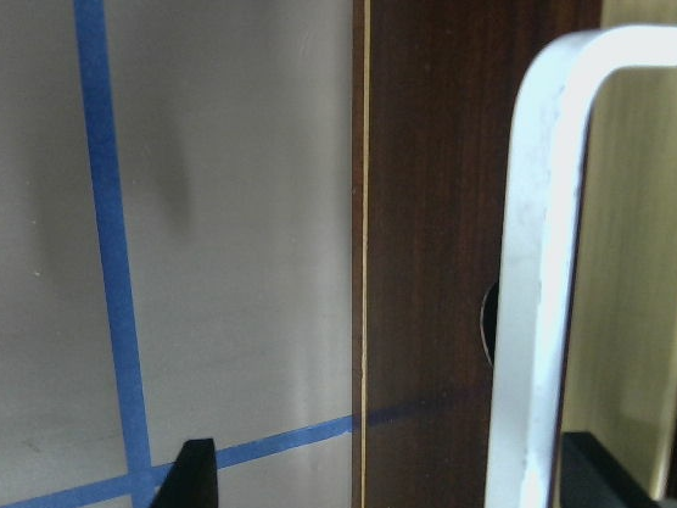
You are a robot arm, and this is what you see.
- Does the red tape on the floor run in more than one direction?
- Yes, but the tape is blue.
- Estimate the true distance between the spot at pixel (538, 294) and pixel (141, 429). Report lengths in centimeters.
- about 19.9 cm
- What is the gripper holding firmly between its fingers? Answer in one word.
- Nothing
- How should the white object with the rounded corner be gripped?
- Close the fingers on either side of its long straight edge, away from the rounded corner.
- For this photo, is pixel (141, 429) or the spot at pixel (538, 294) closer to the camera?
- the spot at pixel (538, 294)
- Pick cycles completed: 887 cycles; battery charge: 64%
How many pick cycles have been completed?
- 887 cycles
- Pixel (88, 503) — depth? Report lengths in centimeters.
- about 24.8 cm
